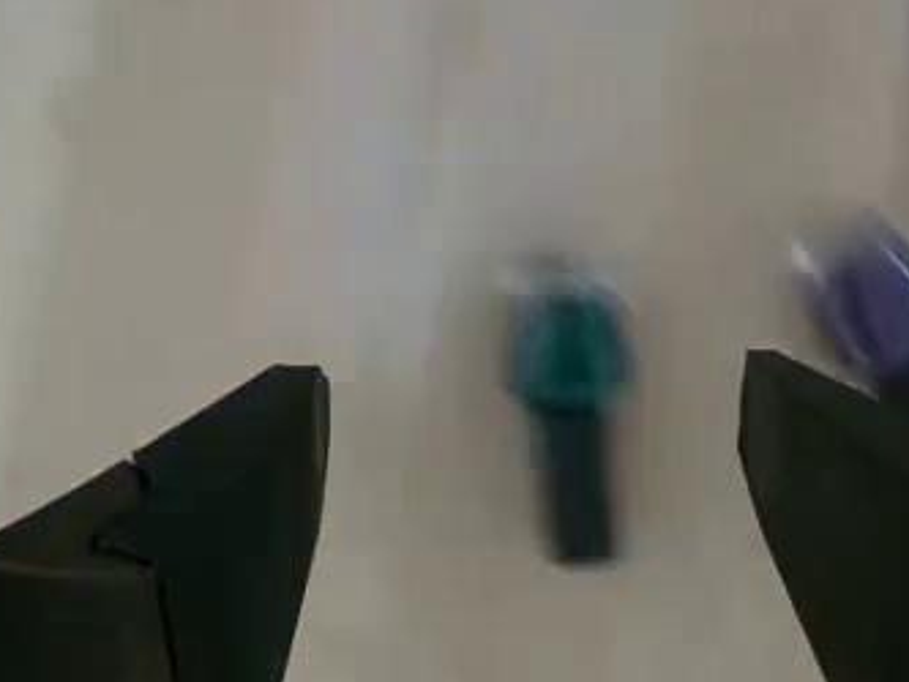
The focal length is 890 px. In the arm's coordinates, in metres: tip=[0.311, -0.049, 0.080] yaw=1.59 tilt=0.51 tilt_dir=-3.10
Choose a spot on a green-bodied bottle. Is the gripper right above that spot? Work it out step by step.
Green-bodied bottle: at (569, 394)
Where the gripper would land: (501, 377)
Offset right in the picture ≈ 0.014 m
Offset up in the picture ≈ -0.004 m
Picture right, in the arm's axes = (cos(yaw), sin(yaw)) = (cos(1.59), sin(1.59)) = (-0.019, 1.000)
Picture up, in the arm's axes = (-sin(yaw), cos(yaw)) = (-1.000, -0.019)
Move = offset right * picture right + offset up * picture up = 0.014 * (-0.019, 1.000) + (-0.004) * (-1.000, -0.019) = (0.004, 0.014) m
Target = tip + move = (0.311, -0.049) + (0.004, 0.014) = (0.315, -0.035) m
Distance to move = sqrt(0.004^2 + 0.014^2) = 0.015 m
Lined up (within 0.02 m)? 0.015 < 0.02, so yes
